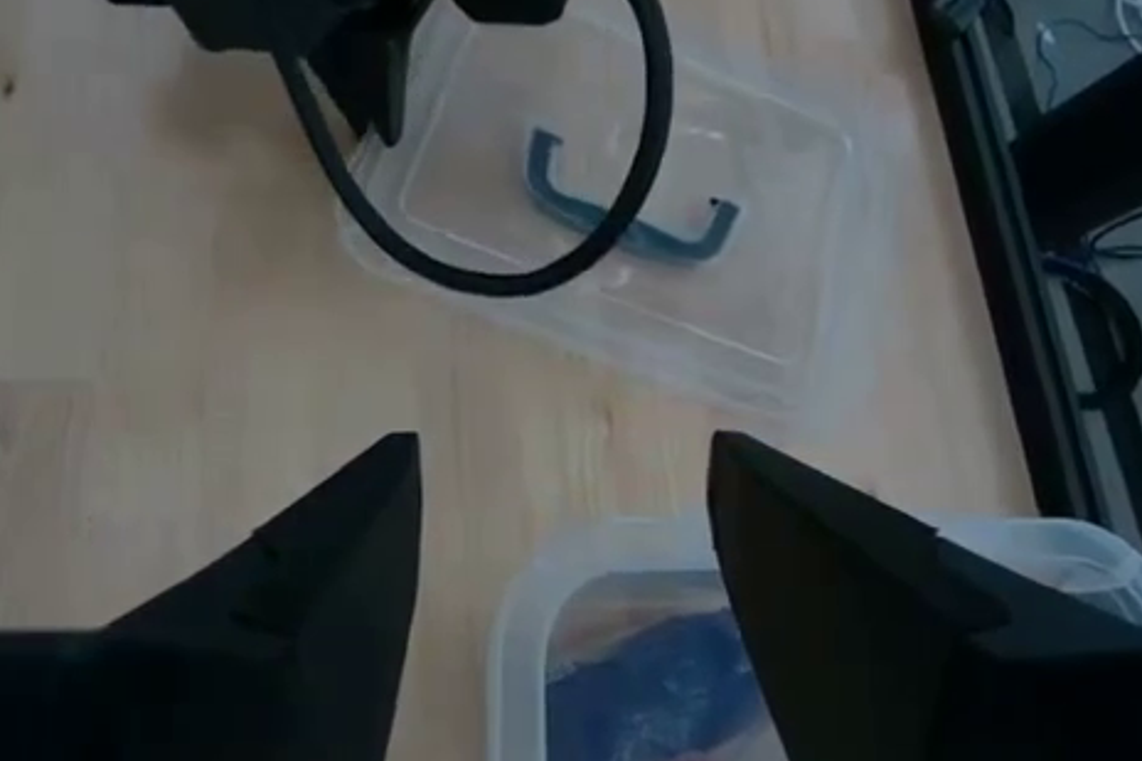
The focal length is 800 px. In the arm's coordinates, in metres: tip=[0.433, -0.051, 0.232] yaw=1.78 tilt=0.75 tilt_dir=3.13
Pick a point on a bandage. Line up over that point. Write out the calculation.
Bandage: at (655, 678)
Spot straight below the gripper: (405, 576)
Offset right in the picture: about 0.104 m
Offset up in the picture: about -0.038 m
Picture right, in the arm's axes = (cos(yaw), sin(yaw)) = (cos(1.78), sin(1.78)) = (-0.208, 0.978)
Picture up, in the arm's axes = (-sin(yaw), cos(yaw)) = (-0.978, -0.208)
Move = offset right * picture right + offset up * picture up = 0.104 * (-0.208, 0.978) + (-0.038) * (-0.978, -0.208) = (0.016, 0.110) m
Goal = tip + move = (0.433, -0.051) + (0.016, 0.110) = (0.449, 0.059) m
Length of the move = sqrt(0.016^2 + 0.110^2) = 0.111 m
Already lined up (within 0.02 m)? 0.111 >= 0.02, so no
